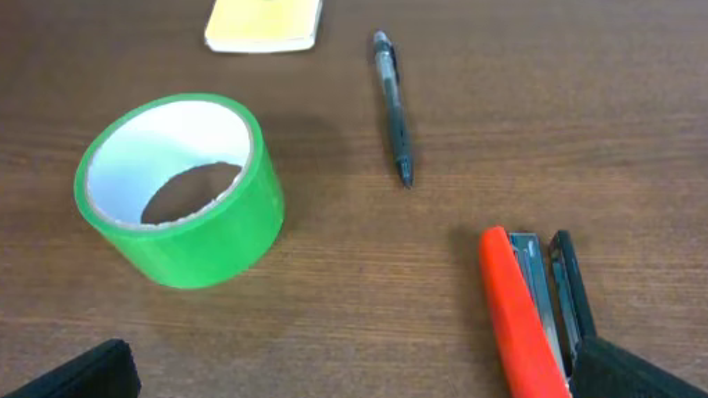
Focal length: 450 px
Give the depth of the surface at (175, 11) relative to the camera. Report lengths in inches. 14.9 in
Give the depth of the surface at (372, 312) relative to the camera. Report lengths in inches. 8.3 in
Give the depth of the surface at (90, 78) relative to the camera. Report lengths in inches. 13.2 in
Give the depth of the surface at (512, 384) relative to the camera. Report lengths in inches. 7.0 in
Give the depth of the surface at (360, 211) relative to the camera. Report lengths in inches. 9.7 in
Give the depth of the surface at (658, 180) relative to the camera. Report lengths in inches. 9.4 in
